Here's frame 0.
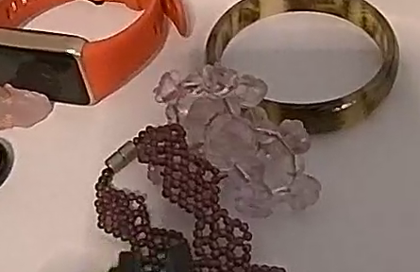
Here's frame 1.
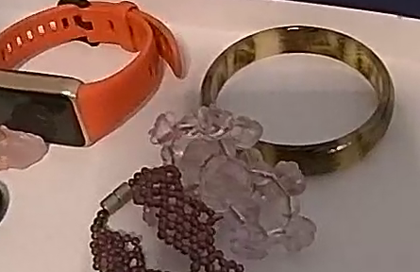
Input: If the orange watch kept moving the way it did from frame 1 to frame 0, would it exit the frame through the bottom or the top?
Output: the top
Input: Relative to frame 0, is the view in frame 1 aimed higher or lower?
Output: higher
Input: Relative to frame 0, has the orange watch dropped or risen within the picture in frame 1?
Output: dropped
